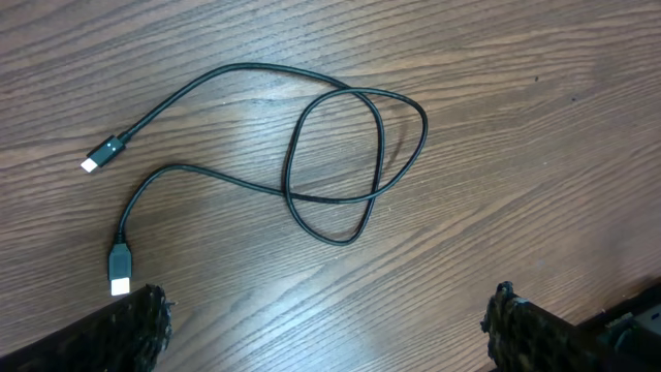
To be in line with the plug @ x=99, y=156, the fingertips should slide 16.7 centimeters left.
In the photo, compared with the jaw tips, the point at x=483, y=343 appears lower.
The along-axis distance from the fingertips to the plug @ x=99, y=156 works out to 15.3 centimeters.
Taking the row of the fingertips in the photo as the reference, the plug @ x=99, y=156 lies above it.
